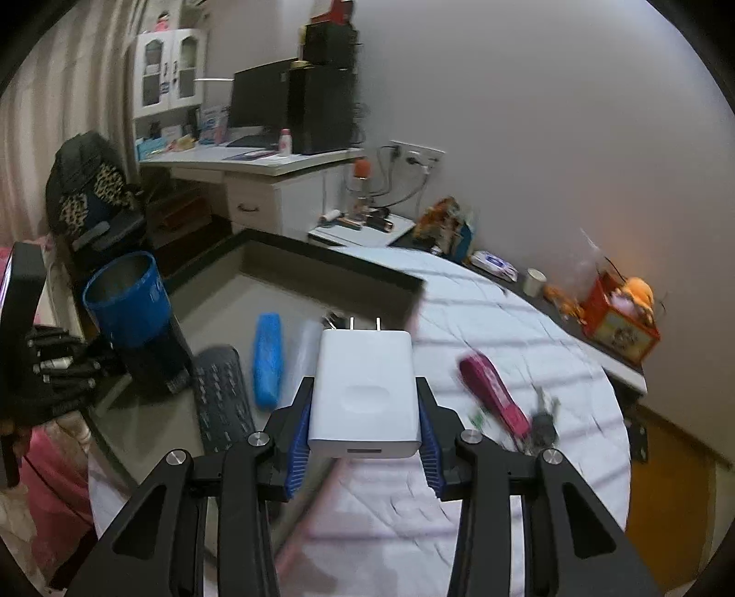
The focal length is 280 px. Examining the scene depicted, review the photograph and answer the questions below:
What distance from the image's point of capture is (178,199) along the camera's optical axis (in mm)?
1736

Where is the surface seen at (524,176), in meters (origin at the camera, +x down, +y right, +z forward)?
(-0.513, 0.603, 0.831)

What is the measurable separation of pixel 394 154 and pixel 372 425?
122.4 cm

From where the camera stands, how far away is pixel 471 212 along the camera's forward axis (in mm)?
1001

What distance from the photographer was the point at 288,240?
313mm

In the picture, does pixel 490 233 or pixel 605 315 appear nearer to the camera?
pixel 605 315

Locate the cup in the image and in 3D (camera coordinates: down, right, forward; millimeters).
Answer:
[133, 317], at (2, -150, 141)

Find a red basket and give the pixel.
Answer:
[620, 317]

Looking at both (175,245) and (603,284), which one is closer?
(603,284)

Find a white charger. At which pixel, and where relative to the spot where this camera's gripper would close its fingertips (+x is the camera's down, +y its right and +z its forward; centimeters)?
(365, 391), offset (-0.8, 0.0, -2.8)

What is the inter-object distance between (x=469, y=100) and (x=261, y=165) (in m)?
0.79

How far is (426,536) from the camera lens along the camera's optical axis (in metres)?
0.15

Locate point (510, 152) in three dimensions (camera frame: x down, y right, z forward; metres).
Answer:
(-0.596, 0.545, 0.813)

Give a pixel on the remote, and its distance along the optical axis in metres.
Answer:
[220,400], 0.193 metres

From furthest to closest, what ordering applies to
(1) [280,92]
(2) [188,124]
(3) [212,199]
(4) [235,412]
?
(3) [212,199]
(2) [188,124]
(1) [280,92]
(4) [235,412]

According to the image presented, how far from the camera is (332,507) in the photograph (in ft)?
0.54

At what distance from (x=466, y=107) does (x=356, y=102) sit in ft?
1.61

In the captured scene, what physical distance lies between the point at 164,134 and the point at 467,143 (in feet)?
6.58

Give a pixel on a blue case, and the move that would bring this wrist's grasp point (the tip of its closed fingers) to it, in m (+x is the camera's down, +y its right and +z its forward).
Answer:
(267, 363), offset (0.005, -0.081, 0.099)

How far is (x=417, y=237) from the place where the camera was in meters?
1.14

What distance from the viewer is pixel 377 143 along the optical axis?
108.7 cm

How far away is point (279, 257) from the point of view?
0.33m
